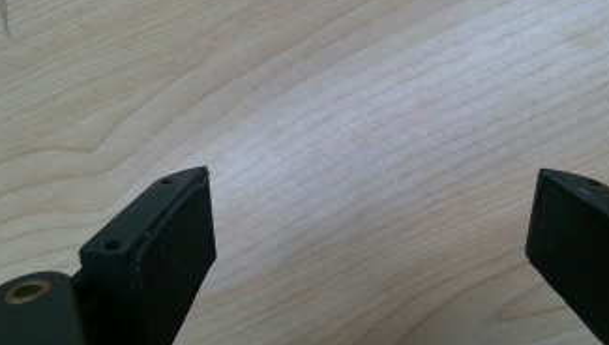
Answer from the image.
Out of the spot at (242, 122) and the spot at (452, 321), the one further from the camera is the spot at (242, 122).
Looking through the camera, the spot at (255, 126) is about 163 mm away.
The spot at (576, 150) has a depth from the camera of 136 mm.
Looking through the camera, the spot at (44, 188) is about 180 mm away.
Along the camera's viewing axis, the spot at (566, 102) is 138 mm out.
The 3D distance between the spot at (242, 122) and the spot at (566, 102) comes to 120 mm.
Seen from the camera, the spot at (373, 124) lies at a depth of 153 mm.
